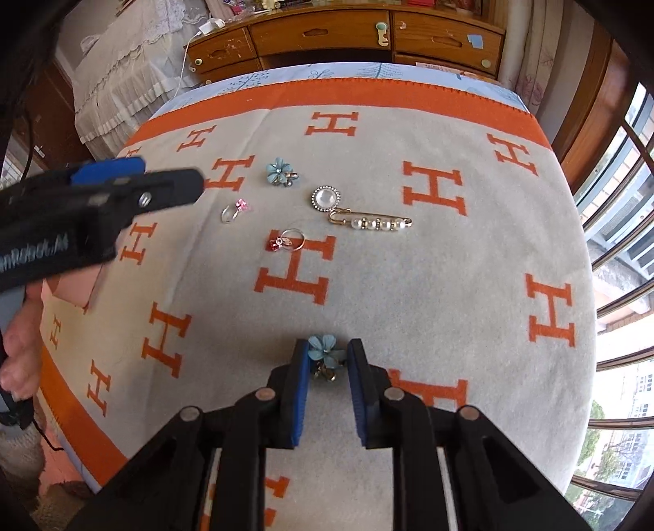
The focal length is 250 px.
Looking through the camera, pixel (244,458) is about 50 millimeters away.
From the look of it, pixel (269,401) is 76 millimeters from the camera.
Seen from the camera, of pixel (143,253) and pixel (305,346) the further one is pixel (143,253).
The extra depth of pixel (365,98) over pixel (530,194) is 69 millimeters.
The z-distance from the camera to pixel (189,131) is 253 millimeters.
